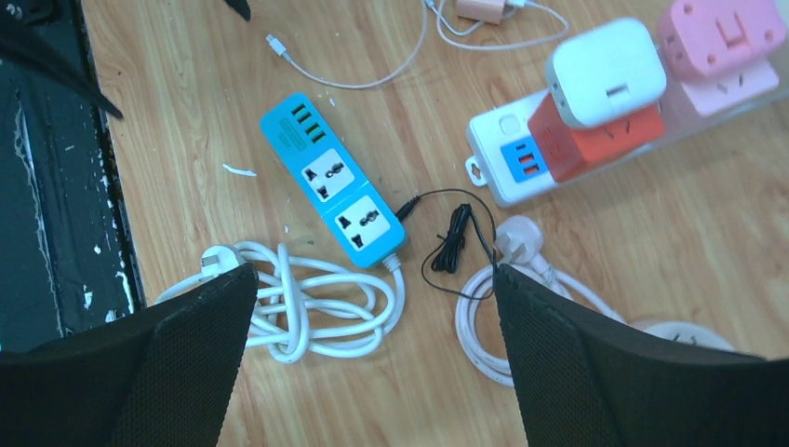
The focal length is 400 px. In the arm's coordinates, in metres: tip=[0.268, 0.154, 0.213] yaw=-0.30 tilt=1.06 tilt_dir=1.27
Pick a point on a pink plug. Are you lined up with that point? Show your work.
Pink plug: pixel (718, 34)
Spot straight below the gripper: (382, 287)
Offset right in the picture ≈ 0.215 m
Offset up in the picture ≈ 0.157 m
Picture right, in the arm's axes = (cos(yaw), sin(yaw)) = (cos(-0.30), sin(-0.30)) = (0.955, -0.296)
Picture up, in the arm's axes = (-sin(yaw), cos(yaw)) = (0.296, 0.955)
Move = offset right · picture right + offset up · picture up = 0.215 · (0.955, -0.296) + 0.157 · (0.296, 0.955) = (0.252, 0.086) m
New position = tip + move = (0.268, 0.154) + (0.252, 0.086) = (0.520, 0.240) m
Length of the move = √(0.252² + 0.086²) = 0.266 m
Lined up (within 0.02 m)? 0.266 ≥ 0.02, so no
